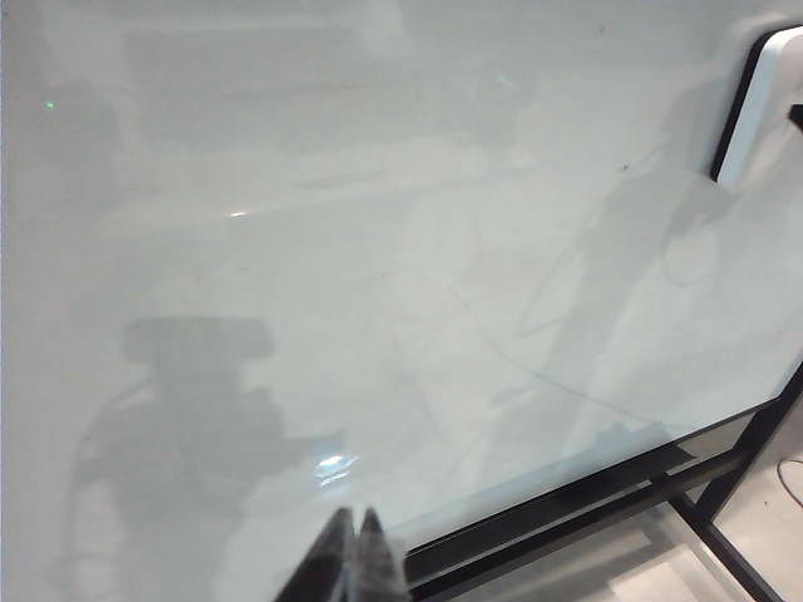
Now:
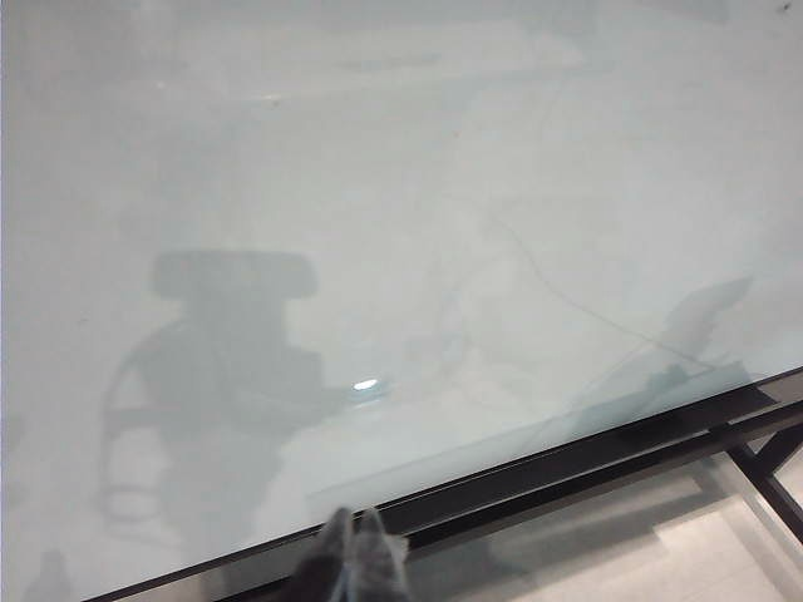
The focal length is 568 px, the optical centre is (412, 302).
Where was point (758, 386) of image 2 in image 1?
[677, 444]
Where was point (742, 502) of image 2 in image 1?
[688, 551]
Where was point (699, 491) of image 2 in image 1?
[649, 542]
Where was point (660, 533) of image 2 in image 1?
[615, 587]
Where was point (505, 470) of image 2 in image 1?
[458, 536]
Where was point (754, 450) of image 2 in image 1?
[693, 500]
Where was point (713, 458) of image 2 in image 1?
[657, 509]
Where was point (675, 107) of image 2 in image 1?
[558, 240]
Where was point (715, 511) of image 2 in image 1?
[665, 561]
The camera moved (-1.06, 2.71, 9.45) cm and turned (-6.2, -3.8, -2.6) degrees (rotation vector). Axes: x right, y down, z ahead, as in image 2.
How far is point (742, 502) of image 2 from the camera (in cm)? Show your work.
Same point in image 1: (688, 551)
Lens distortion: small
Corrected for the turn = (688, 551) rotated by (6.2, 3.8, 2.6) degrees = (713, 501)
Disparity in x = 713 − 742 = -29 px
Pixels from centre = 713 − 412 = 301 px
Depth = (focal length × move right − pixels from centre × move ahead) / disparity = (568 × (-1.06) − 301 × 9.45) / (-29) = (-602.08 − 2844.45) / (-29) = -3446.53 / (-29) = 118.8 cm
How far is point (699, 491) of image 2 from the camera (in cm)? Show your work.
Same point in image 1: (649, 542)
Lens distortion: small
Corrected for the turn = (649, 542) rotated by (6.2, 3.8, 2.6) degrees = (674, 489)
Disparity in x = 674 − 699 = -25 px
Pixels from centre = 674 − 412 = 262 px
Depth = (focal length × move right − pixels from centre × move ahead) / disparity = (568 × (-1.06) − 262 × 9.45) / (-25) = (-602.08 − 2475.9) / (-25) = -3077.98 / (-25) = 123.1 cm
